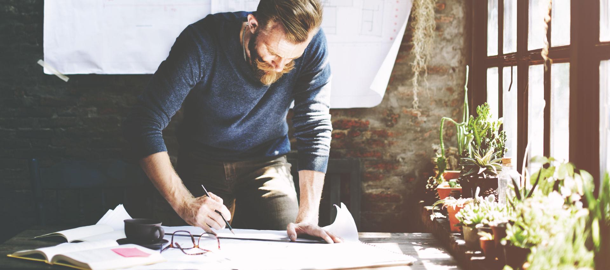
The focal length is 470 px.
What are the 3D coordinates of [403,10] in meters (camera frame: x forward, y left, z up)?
(2.88, -0.60, 0.76)

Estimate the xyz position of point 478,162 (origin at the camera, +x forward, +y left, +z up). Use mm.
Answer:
(1988, -734, -115)

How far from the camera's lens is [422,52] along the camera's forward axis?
117 inches

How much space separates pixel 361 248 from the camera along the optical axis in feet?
4.93

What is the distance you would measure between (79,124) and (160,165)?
1506 millimetres

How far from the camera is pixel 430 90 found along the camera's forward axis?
9.84 feet

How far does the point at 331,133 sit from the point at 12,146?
202 cm

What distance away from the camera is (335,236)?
1.59 meters

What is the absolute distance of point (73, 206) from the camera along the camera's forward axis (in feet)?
9.94

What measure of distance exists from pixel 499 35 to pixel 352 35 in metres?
0.84

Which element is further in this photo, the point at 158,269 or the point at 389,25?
the point at 389,25

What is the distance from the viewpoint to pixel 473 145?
2211 mm

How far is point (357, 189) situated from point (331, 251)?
5.17 feet

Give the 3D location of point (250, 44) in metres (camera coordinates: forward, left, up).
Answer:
(1.87, 0.22, 0.36)

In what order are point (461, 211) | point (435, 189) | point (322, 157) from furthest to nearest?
point (435, 189), point (322, 157), point (461, 211)

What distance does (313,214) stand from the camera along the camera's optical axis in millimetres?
1845

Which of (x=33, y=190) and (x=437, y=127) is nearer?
(x=33, y=190)

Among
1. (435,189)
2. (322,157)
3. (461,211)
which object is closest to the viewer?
(461,211)

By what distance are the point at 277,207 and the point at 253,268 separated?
76 centimetres

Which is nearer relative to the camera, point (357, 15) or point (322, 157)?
point (322, 157)

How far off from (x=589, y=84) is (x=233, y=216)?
69.4 inches

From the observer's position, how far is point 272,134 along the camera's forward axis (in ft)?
7.08

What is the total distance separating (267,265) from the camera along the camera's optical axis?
1.32 meters
